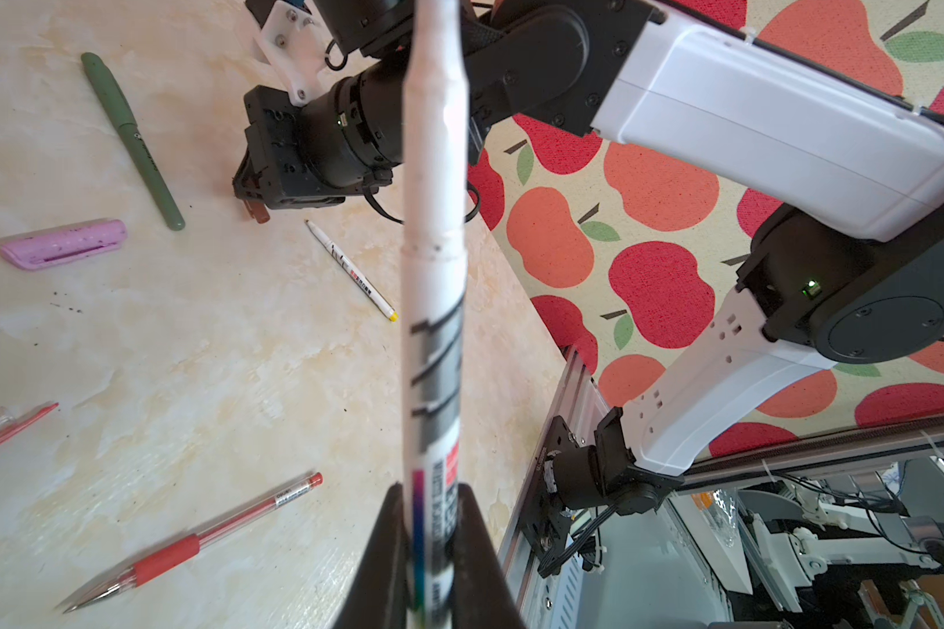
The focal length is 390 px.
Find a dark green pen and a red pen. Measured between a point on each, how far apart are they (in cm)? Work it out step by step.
Dark green pen: at (100, 77), depth ≈ 28.7 cm
Red pen: at (174, 554), depth ≈ 20.7 cm
Gap in the image plane ≈ 29.5 cm
Depth gap = 28.7 − 20.7 = 8.0 cm
Straight-line distance = √(gap in the image plane² + depth gap²) = √(29.5² + 8.0²) = 30.6 cm
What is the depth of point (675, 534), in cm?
73.6
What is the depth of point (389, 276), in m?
0.45
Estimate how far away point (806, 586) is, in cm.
101.9
